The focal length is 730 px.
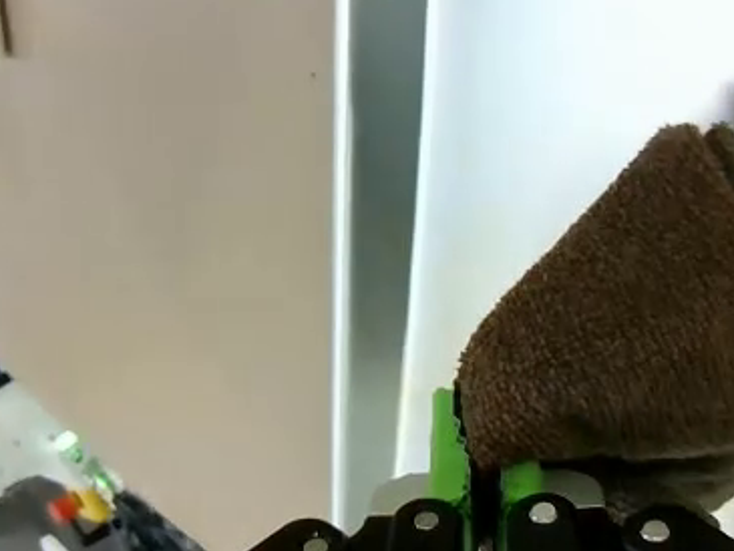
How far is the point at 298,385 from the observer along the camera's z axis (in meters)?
0.337

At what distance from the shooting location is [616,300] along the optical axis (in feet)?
0.414

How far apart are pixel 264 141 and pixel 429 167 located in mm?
77

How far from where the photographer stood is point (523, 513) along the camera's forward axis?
0.102 m

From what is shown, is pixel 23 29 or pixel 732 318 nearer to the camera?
pixel 732 318

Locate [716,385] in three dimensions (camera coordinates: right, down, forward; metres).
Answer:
(0.062, 0.020, 0.120)

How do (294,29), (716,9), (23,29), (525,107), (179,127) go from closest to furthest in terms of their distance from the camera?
(716,9)
(525,107)
(294,29)
(179,127)
(23,29)

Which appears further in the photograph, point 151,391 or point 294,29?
point 151,391

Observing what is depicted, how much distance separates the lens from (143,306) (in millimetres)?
404

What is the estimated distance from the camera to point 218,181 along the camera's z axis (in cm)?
31.3

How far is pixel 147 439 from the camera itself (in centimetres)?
48.3

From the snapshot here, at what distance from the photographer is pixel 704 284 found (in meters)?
0.123

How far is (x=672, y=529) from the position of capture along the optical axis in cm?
9.3

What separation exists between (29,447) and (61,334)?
36.6 centimetres

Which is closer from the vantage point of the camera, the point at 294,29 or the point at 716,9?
the point at 716,9

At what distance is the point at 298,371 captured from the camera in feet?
1.090

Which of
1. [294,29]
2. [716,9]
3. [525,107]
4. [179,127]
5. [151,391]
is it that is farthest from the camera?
[151,391]

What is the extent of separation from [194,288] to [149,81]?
106 mm

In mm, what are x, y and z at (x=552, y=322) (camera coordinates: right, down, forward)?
(33, 9, 129)

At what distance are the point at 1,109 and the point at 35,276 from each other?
0.129m

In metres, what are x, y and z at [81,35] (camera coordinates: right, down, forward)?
(-0.144, -0.120, 0.338)

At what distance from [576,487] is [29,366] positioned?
23.26 inches

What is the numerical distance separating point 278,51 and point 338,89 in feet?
0.182
